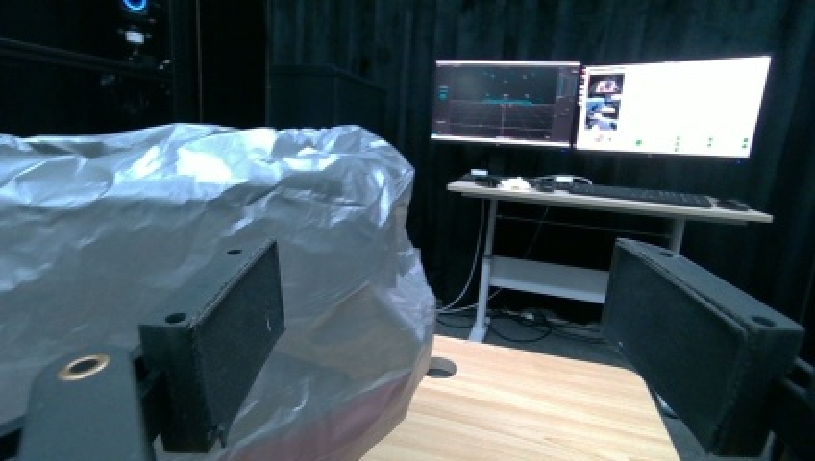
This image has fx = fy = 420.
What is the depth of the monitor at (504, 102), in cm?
175.4
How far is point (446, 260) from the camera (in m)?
2.211
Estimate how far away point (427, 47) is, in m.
2.068
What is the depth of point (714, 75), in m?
1.442
